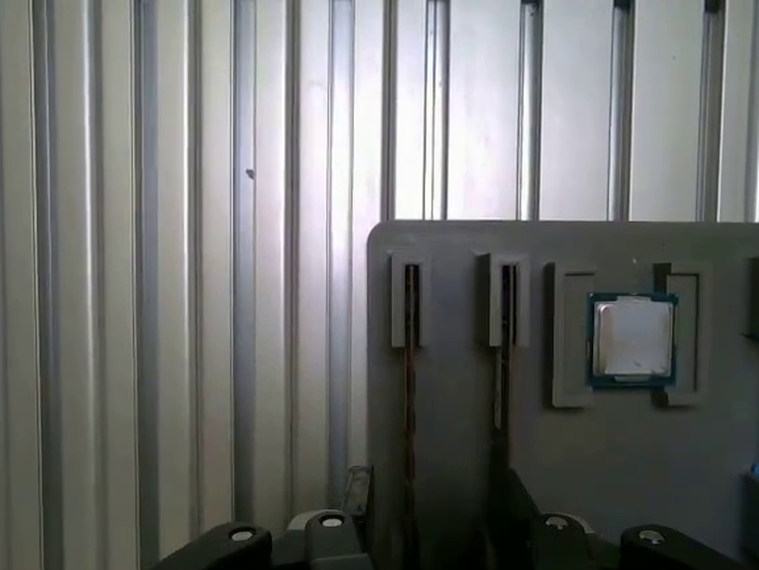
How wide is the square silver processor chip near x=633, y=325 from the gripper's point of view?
My estimate is 3.2cm.
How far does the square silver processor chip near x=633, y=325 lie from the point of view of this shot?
The square silver processor chip near x=633, y=325 sits about 20.3cm away.
